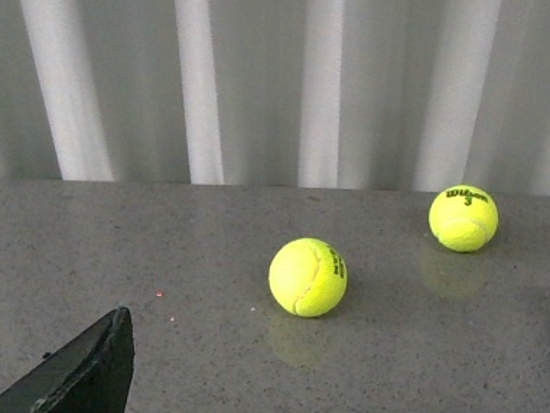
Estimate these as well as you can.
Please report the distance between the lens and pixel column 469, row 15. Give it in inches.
23.2 in or so.
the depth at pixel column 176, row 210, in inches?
Looks like 25.9 in.
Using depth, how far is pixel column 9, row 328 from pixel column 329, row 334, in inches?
Close to 10.5 in.
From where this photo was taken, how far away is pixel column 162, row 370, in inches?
It's roughly 17.7 in from the lens.
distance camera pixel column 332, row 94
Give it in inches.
Roughly 25.1 in.
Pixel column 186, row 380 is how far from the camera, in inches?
17.3 in from the camera.
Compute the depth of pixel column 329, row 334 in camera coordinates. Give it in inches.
I'd say 19.1 in.
